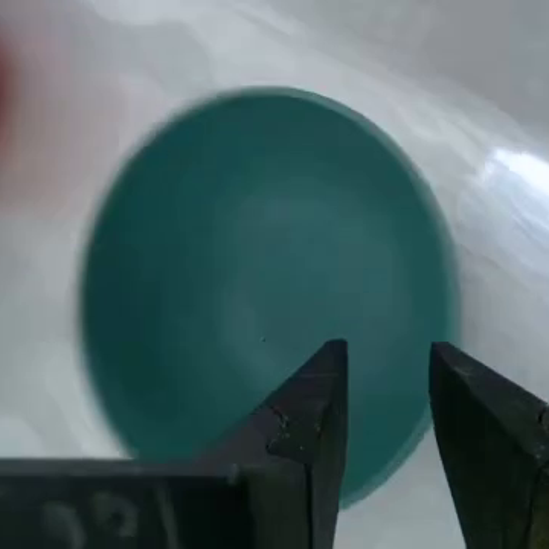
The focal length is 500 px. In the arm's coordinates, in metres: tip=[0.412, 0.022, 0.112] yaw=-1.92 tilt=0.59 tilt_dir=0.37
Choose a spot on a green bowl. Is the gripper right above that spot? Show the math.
Green bowl: at (269, 250)
Where the gripper would land: (472, 341)
Offset right in the image: about -0.080 m
Offset up in the image: about 0.038 m
Image right, in the arm's axes = (cos(yaw), sin(yaw)) = (cos(-1.92), sin(-1.92)) = (-0.342, -0.940)
Image up, in the arm's axes = (-sin(yaw), cos(yaw)) = (0.940, -0.342)
Move = offset right * image right + offset up * image up = -0.080 * (-0.342, -0.940) + 0.038 * (0.940, -0.342) = (0.063, 0.062) m
Target = tip + move = (0.412, 0.022) + (0.063, 0.062) = (0.475, 0.084) m
Distance to move = sqrt(0.063^2 + 0.062^2) = 0.088 m
Lined up (within 0.02 m)? 0.088 >= 0.02, so no
